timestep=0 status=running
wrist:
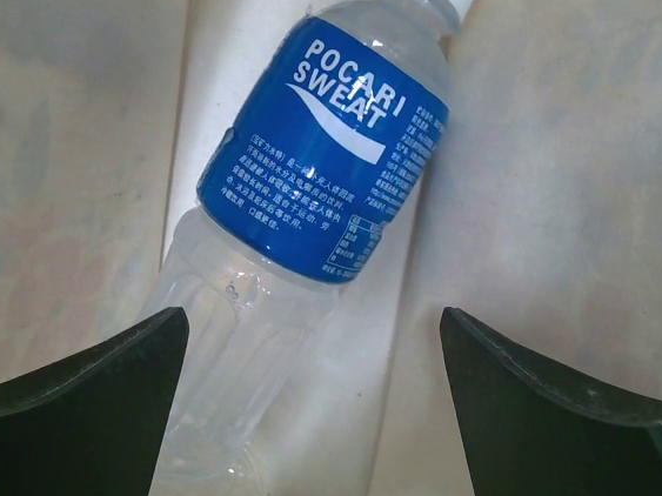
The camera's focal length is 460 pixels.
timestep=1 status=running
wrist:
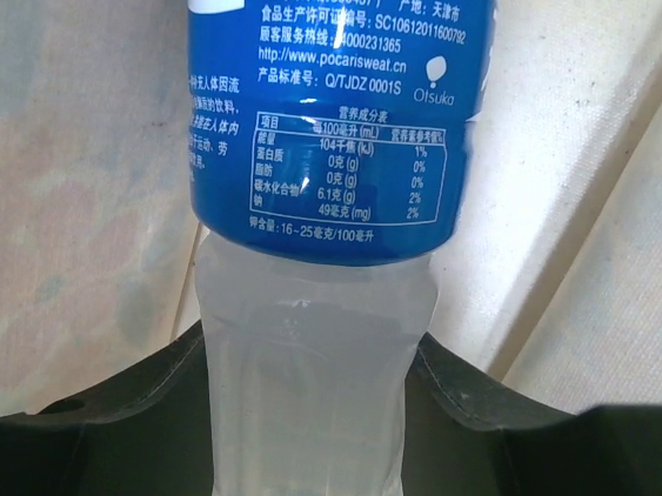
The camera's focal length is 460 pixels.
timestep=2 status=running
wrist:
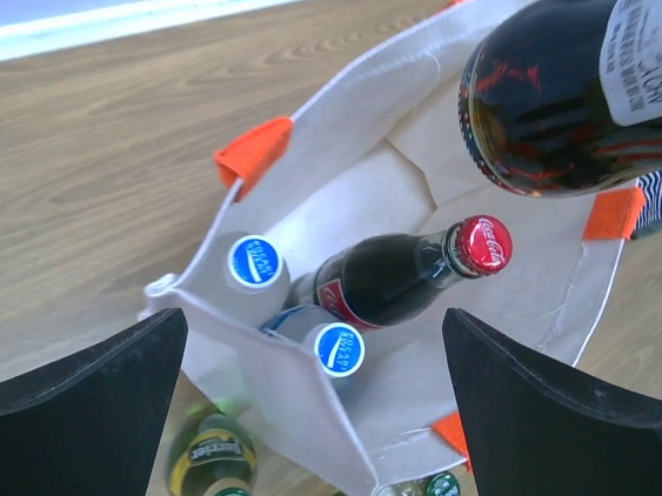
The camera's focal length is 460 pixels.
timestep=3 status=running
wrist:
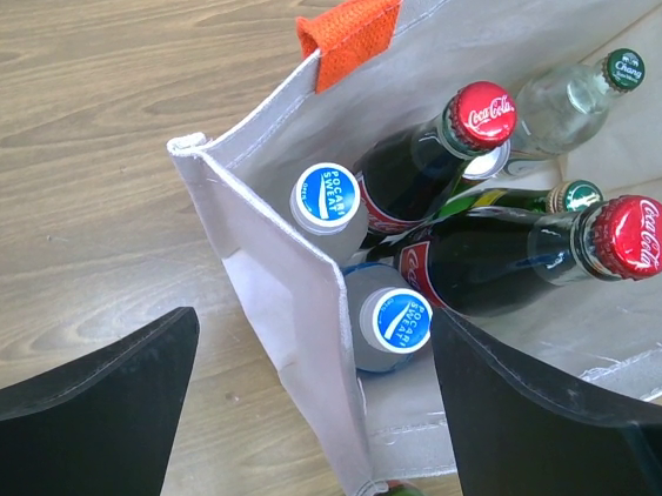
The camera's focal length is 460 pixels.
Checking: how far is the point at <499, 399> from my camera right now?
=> 8.9 centimetres
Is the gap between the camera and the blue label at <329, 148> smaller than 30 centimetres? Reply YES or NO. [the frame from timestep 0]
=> YES
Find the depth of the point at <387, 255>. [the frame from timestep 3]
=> 30.6 centimetres
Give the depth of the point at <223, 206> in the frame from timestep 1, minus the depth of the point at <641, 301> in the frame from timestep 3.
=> -16.6 centimetres
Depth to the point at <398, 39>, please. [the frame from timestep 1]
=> 7.2 centimetres
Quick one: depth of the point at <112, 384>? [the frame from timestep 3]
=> 9.2 centimetres
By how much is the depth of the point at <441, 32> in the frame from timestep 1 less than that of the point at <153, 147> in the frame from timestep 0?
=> 12.5 centimetres
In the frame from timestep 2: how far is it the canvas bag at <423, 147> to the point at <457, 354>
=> 37.6 centimetres
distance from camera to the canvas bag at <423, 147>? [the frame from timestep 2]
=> 47.9 centimetres
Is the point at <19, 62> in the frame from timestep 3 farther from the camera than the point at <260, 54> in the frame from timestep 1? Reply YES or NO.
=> YES
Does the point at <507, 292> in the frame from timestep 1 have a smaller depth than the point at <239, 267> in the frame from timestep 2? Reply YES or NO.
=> YES
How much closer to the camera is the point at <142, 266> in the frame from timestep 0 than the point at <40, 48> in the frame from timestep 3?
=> 18.5 centimetres
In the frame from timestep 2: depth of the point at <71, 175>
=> 41.9 centimetres
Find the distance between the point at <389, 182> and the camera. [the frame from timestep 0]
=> 13.6 centimetres
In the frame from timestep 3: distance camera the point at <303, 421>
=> 39.4 centimetres
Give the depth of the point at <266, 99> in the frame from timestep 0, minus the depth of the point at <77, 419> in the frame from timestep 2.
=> 5.1 centimetres
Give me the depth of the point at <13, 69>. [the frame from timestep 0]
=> 20.0 centimetres
